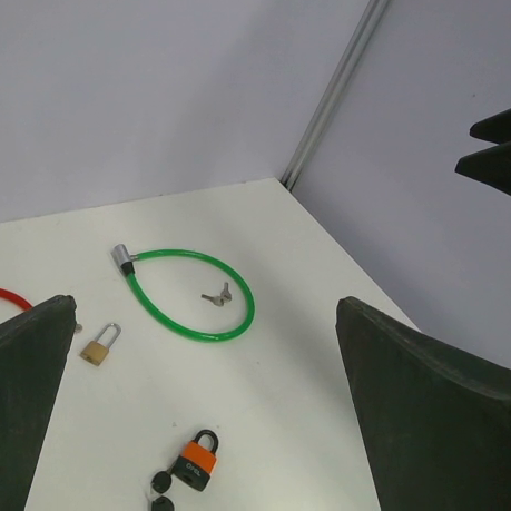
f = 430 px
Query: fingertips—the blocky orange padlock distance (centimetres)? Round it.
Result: ~44 centimetres.
